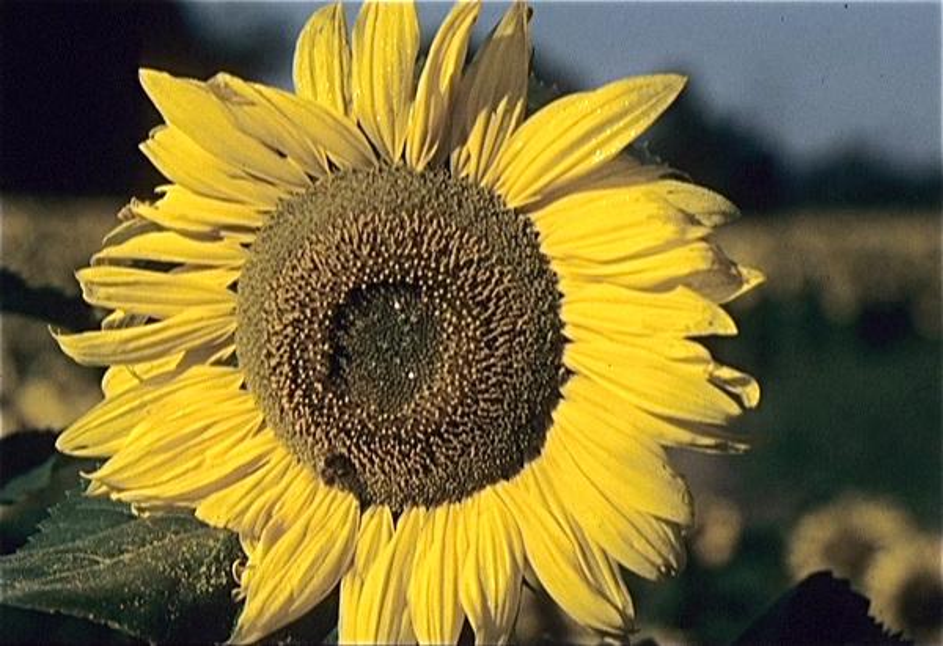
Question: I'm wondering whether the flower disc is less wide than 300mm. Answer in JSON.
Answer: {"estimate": true}

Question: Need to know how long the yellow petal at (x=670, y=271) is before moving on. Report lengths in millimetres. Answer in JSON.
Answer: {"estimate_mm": 74}

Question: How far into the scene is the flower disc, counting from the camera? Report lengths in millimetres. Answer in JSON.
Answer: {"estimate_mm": 936}

